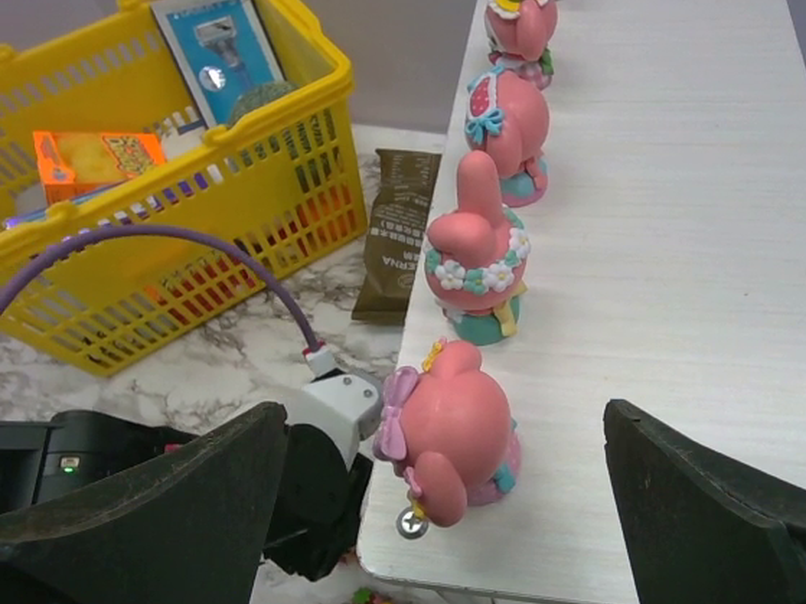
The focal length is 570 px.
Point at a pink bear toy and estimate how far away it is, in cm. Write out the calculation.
Position in the image: (447, 437)
Opposite edges: (393, 466), (505, 398)
Span in the image = sqrt((505 - 393)^2 + (466 - 398)^2) = 131 px
Physical span ≈ 4.1 cm
Distance from the camera = focal length * physical span / span in the image = 570 * 4.1 / 131 = 17.8 cm
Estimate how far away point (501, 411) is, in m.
0.179
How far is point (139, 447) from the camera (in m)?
0.304
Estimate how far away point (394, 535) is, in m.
0.208
